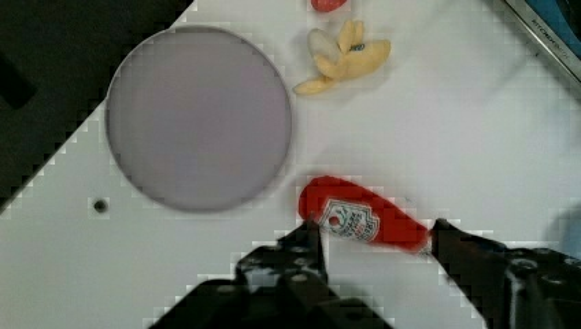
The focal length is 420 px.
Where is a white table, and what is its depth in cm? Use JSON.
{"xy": [451, 124], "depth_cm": 58.8}
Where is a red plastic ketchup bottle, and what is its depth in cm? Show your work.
Location: (363, 221)
Edge pixels: (356, 239), (375, 192)
Span in the image = √((375 − 356)² + (239 − 192)²) = 51 px
Physical span ≈ 6.8 cm
Distance = focal length × physical span / span in the image = 420 × 6.8 / 51 = 56.0 cm
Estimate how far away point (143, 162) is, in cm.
54.6
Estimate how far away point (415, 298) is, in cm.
58.8
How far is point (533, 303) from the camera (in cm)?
11.2
